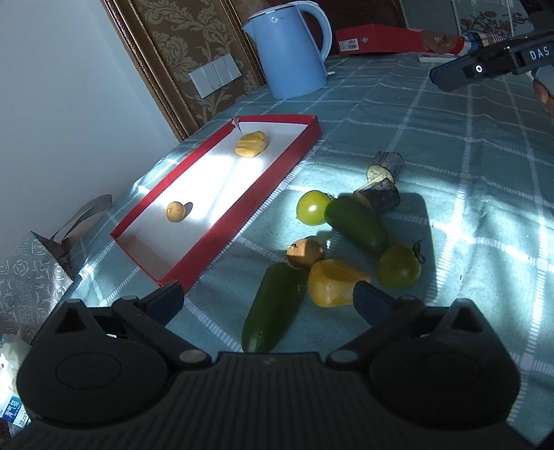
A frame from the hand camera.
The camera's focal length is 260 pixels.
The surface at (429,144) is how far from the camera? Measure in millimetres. 283mm
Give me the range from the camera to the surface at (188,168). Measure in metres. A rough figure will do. 0.43m
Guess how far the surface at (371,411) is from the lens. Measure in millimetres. 40mm
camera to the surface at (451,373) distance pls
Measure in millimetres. 43mm
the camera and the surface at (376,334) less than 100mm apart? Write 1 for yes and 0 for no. 1
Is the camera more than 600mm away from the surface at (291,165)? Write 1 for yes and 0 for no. 0
